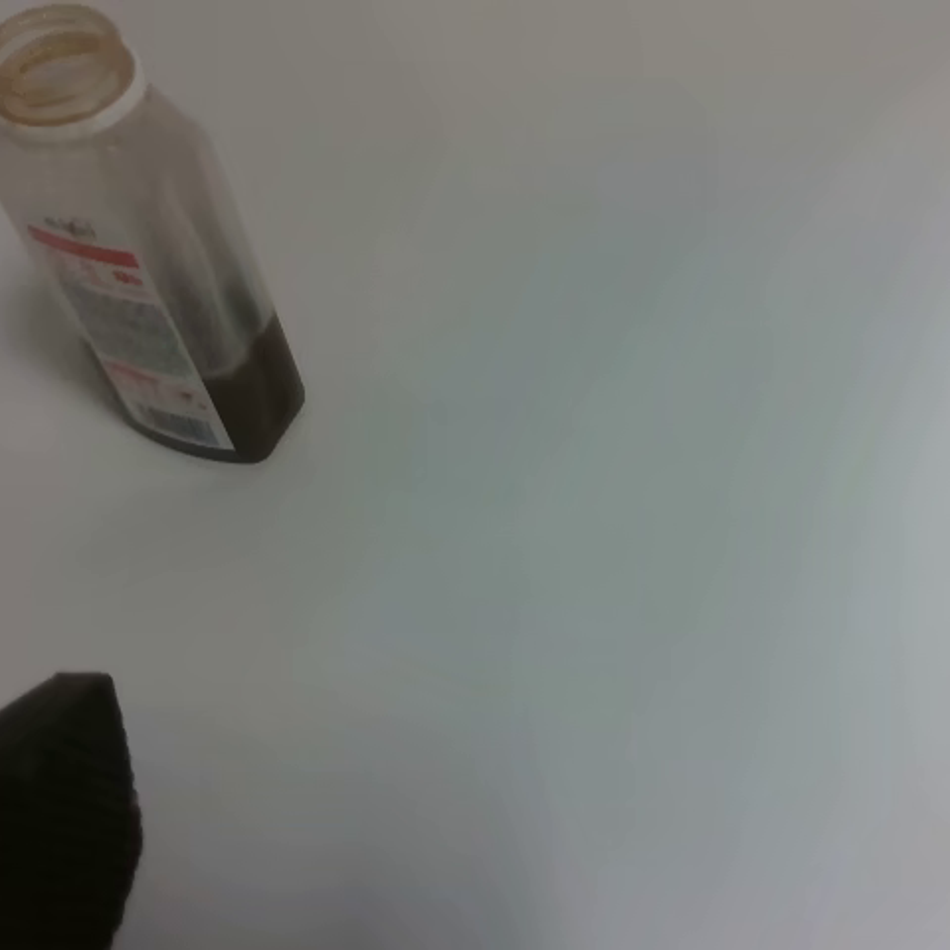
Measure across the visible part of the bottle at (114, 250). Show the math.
Actual span ≈ 6.2 cm
Endpoints: (52, 287), (227, 186)
Apparent span = √((227 − 52)² + (287 − 186)²) = 202 px
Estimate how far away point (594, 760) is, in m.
0.36
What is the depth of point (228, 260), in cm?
36.9
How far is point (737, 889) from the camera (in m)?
0.34
